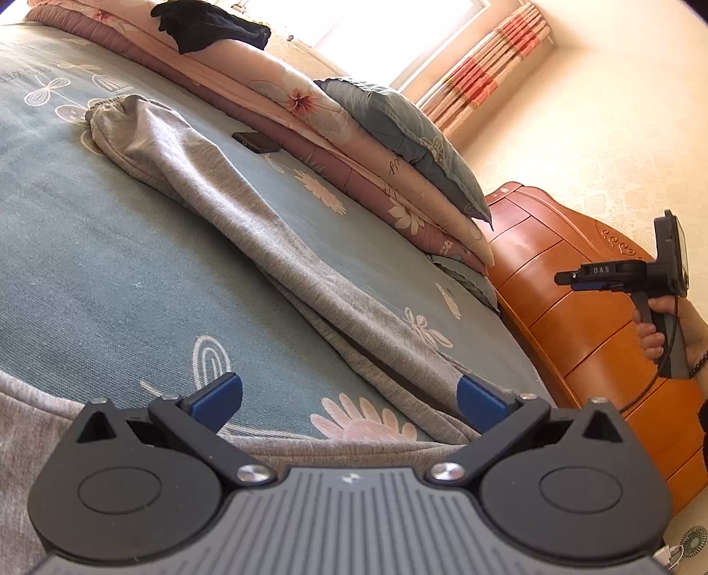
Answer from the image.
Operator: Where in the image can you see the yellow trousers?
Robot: I can't see the yellow trousers here.
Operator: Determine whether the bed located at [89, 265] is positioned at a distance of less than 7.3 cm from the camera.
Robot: nope
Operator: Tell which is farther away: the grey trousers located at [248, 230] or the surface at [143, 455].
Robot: the grey trousers located at [248, 230]
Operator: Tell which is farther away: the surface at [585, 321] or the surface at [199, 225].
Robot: the surface at [585, 321]
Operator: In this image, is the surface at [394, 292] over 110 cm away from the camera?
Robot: nope
